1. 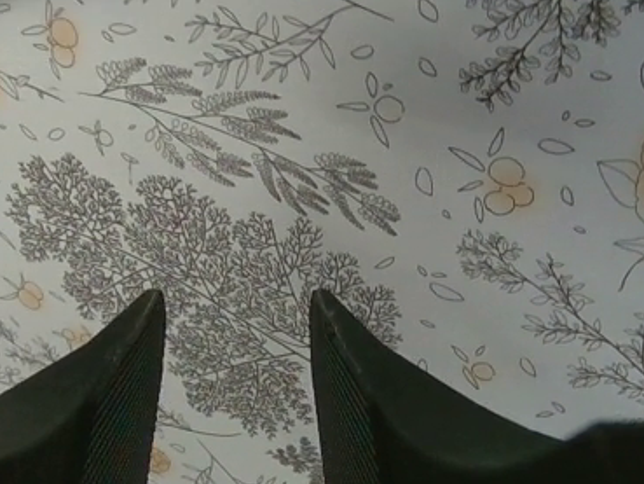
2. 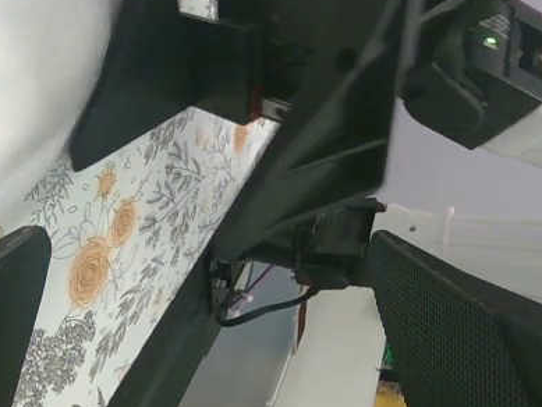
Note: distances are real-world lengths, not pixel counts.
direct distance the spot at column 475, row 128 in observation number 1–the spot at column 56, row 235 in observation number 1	16 cm.
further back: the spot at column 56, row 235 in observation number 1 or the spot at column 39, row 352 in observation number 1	The spot at column 39, row 352 in observation number 1.
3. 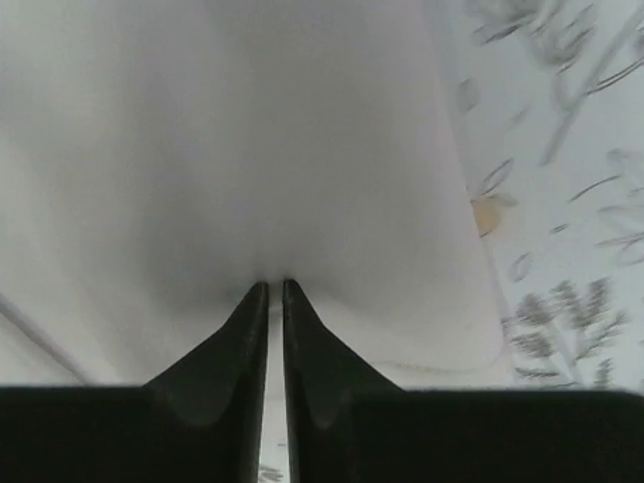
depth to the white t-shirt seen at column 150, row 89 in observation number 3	11 cm.
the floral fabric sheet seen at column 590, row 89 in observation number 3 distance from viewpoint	12 cm.
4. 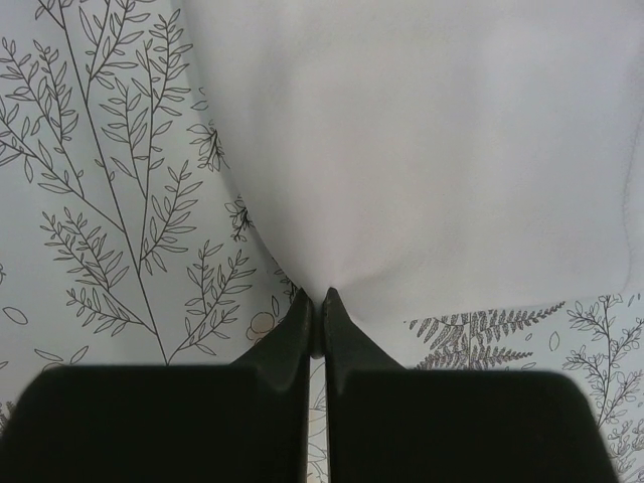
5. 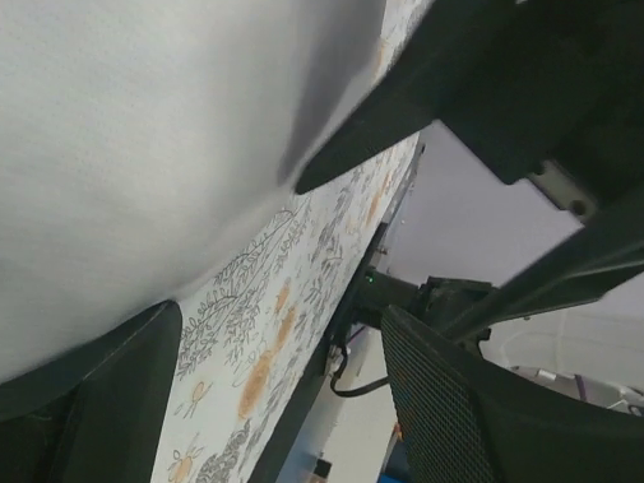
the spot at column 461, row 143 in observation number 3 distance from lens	13 cm.
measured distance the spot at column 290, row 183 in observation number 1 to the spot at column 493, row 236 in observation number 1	6 cm.
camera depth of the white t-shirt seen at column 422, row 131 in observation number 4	14 cm.
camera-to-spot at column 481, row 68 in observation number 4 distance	14 cm.
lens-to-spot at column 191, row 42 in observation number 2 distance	27 cm.
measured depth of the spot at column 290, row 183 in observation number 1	22 cm.
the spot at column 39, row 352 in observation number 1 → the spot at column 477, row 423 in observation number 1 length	26 cm.
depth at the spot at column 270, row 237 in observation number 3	14 cm.
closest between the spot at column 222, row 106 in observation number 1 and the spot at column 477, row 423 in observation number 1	The spot at column 477, row 423 in observation number 1.
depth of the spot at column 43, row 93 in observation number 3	11 cm.
